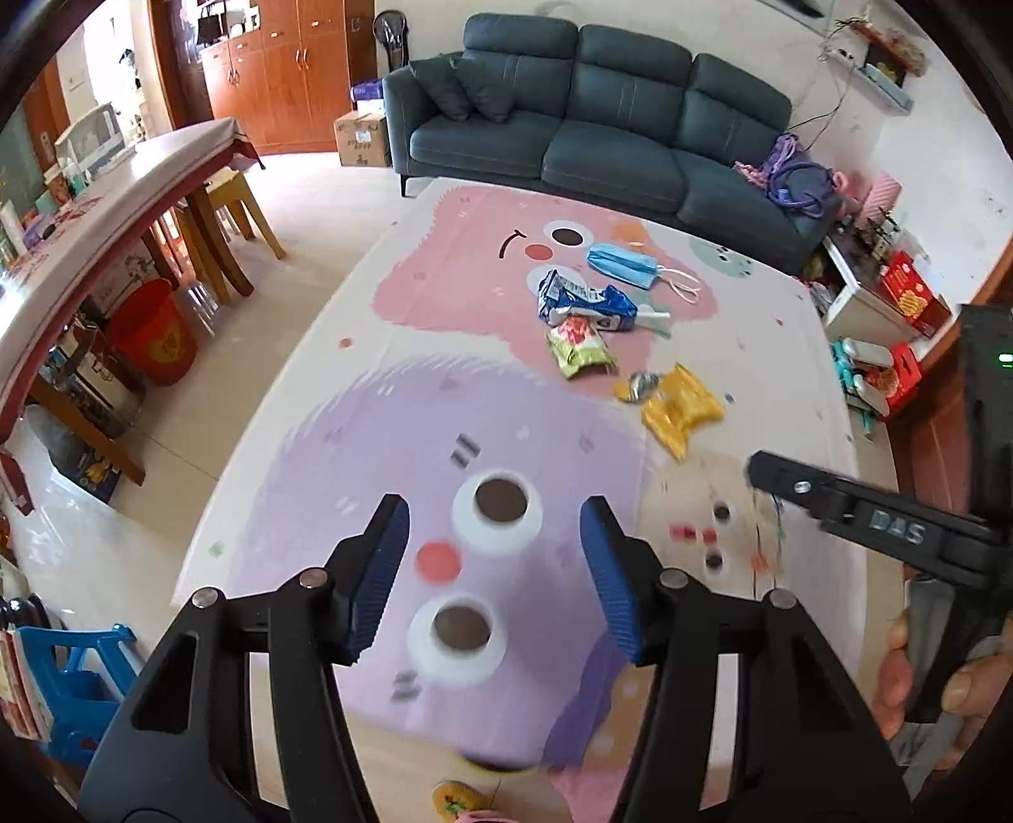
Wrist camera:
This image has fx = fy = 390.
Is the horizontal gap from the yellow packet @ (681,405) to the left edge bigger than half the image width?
yes

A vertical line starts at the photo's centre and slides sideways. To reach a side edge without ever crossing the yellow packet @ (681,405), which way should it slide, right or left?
left

